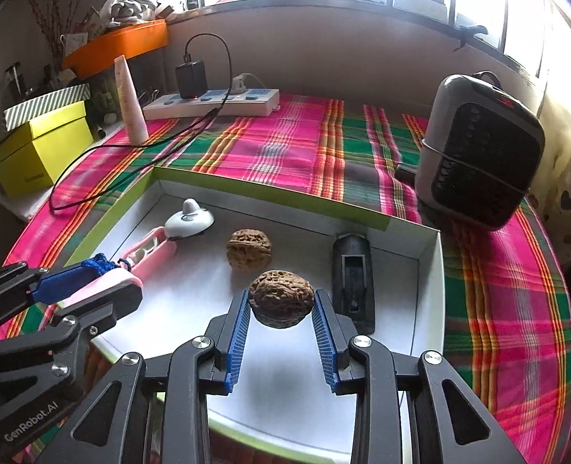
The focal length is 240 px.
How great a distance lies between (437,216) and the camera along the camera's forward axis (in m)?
0.20

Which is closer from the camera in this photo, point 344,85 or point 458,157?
point 458,157

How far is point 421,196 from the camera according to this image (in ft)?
0.65

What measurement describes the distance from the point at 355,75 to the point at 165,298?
1.650 feet

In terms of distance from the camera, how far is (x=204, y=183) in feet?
0.60

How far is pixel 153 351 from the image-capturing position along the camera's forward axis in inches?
4.74

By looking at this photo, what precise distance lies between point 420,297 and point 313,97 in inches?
15.67

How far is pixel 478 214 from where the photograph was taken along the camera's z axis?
16.8 cm

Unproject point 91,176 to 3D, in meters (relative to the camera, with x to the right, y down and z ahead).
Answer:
(-0.277, -0.082, 0.253)

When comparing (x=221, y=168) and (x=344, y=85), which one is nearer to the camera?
(x=221, y=168)

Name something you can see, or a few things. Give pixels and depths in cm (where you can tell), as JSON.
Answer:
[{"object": "white-grey round gadget", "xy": [189, 220], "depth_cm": 15.8}, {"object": "white tube", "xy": [130, 100], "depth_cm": 24.7}, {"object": "walnut", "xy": [280, 304], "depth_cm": 10.2}, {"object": "grey heater", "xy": [479, 150]}, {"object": "pink case", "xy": [101, 283], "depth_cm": 9.7}, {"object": "yellow box", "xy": [43, 150]}]

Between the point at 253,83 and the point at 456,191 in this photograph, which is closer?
the point at 456,191

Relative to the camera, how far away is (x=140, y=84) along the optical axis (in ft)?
1.33

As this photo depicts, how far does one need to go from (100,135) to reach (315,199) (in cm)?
47.1

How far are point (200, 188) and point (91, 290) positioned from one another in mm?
123

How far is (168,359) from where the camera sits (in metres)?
0.07

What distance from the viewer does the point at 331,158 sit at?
0.25m

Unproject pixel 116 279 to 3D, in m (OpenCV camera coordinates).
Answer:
(-0.090, 0.025, 0.104)
